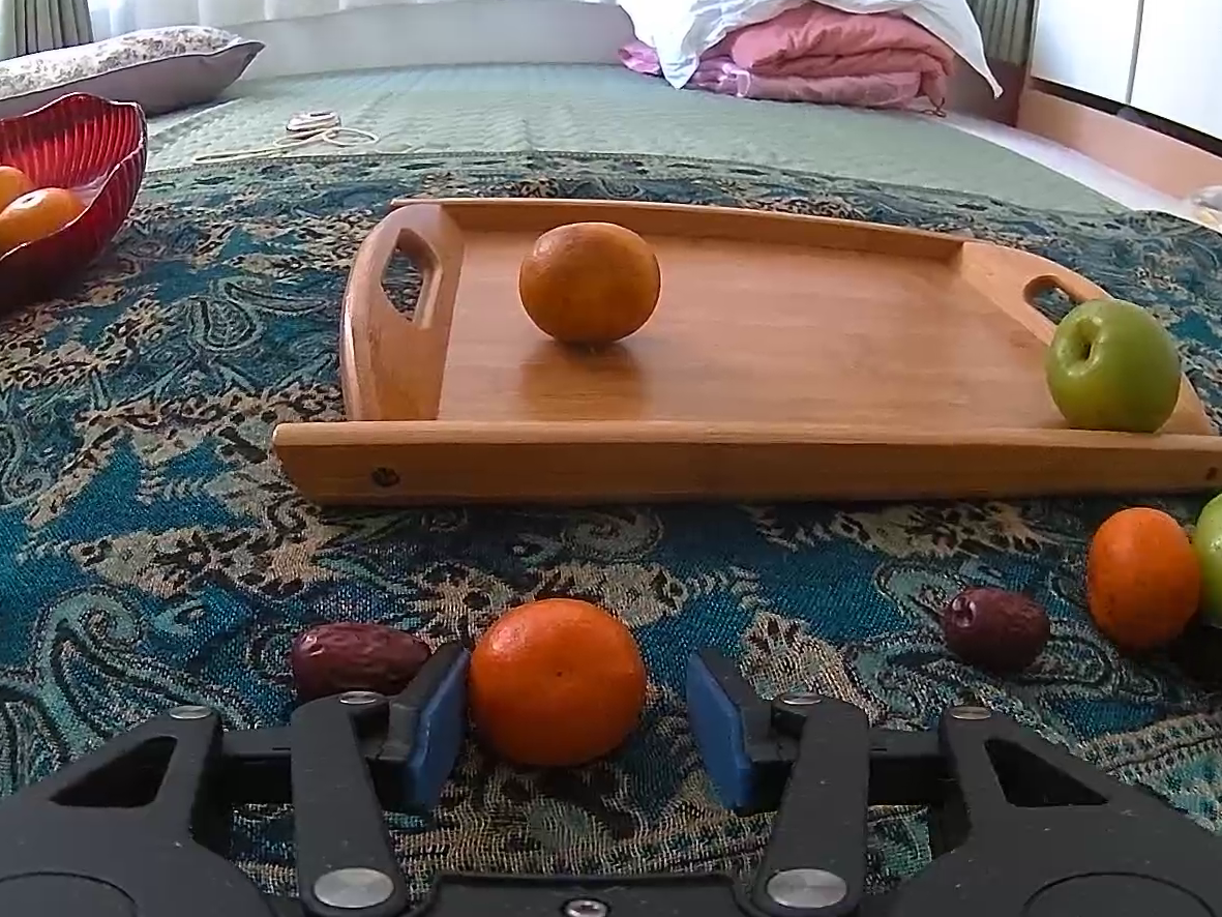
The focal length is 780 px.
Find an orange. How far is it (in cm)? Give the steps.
Position in the image: (557, 677)
Edges: (557, 599), (557, 765)
Size in pixels = 765 - 599 = 166 px
Actual size: about 3.3 cm
Depth = focal length * actual size / size in pixels = 780 * 3.3 / 166 = 15.5 cm
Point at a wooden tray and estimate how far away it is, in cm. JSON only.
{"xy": [804, 355], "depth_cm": 30.6}
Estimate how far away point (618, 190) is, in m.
0.523
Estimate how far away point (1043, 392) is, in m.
0.298
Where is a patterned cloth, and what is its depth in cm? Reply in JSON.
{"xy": [39, 532], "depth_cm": 19.0}
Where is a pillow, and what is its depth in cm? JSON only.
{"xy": [166, 69], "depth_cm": 102.3}
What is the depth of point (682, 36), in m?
1.224
